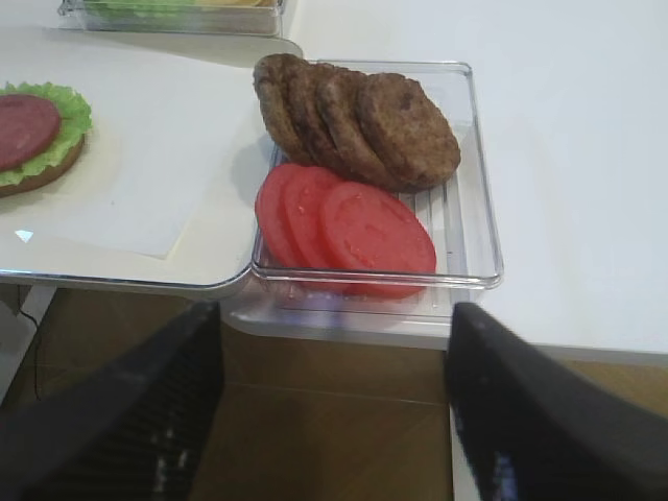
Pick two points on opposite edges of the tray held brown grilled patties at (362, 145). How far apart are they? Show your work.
True size ≈ 7.9 cm
Edges: (334, 74), (379, 187)
Size in the image = √((379 − 334)² + (187 − 74)²) = 122 px
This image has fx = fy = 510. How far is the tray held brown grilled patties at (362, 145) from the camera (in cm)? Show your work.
Depth = focal length × true size / size in the image = 510 × 7.9 / 122 = 33.0 cm
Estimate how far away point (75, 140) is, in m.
0.365
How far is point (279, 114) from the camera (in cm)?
31.4
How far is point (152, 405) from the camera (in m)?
0.081
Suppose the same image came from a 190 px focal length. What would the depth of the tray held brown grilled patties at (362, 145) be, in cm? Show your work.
Depth = focal length × true size / size in the image = 190 × 7.9 / 122 = 12.3 cm
